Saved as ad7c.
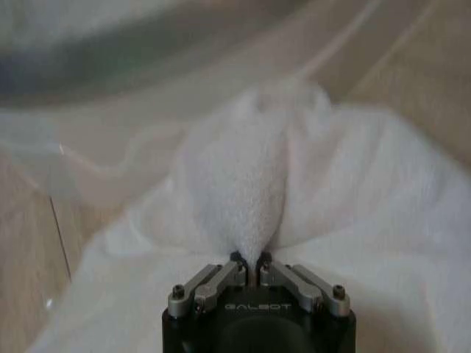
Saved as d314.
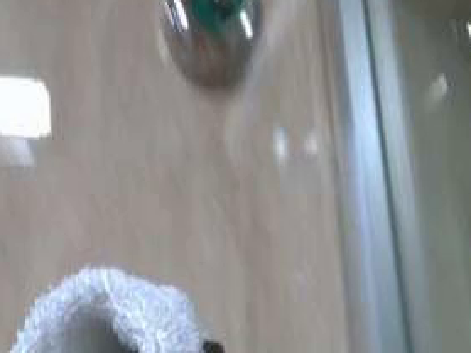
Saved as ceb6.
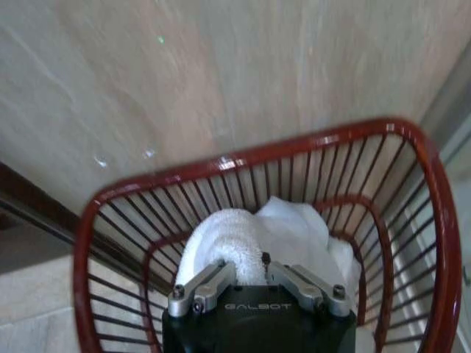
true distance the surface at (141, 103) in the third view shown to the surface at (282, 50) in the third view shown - 0.13 meters
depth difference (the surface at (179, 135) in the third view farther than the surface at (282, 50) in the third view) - 0.05 meters
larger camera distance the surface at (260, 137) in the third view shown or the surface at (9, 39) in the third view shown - the surface at (260, 137) in the third view shown
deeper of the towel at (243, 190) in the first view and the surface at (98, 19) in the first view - the surface at (98, 19) in the first view
